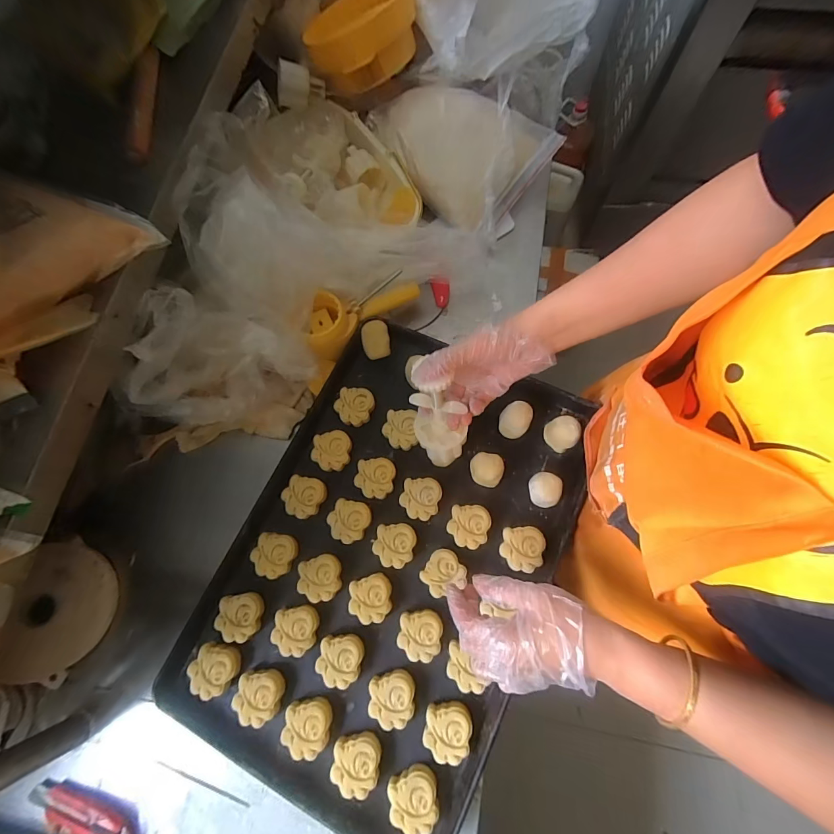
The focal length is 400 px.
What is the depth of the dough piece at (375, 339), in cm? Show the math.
Edge pixels: (375, 319), (375, 360)
Real size ≈ 6.5 cm
Size in the image = 360 - 319 = 41 px
Depth = focal length * real size / size in the image = 400 * 6.5 / 41 = 63.4 cm
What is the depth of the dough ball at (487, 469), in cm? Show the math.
Edge pixels: (487, 452), (487, 487)
Real size ≈ 5.0 cm
Size in the image = 487 - 452 = 35 px
Depth = focal length * real size / size in the image = 400 * 5.0 / 35 = 57.1 cm
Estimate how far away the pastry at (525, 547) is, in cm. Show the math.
Edge pixels: (525, 526), (525, 573)
Real size ≈ 6.3 cm
Size in the image = 573 - 526 = 47 px
Depth = focal length * real size / size in the image = 400 * 6.3 / 47 = 53.6 cm
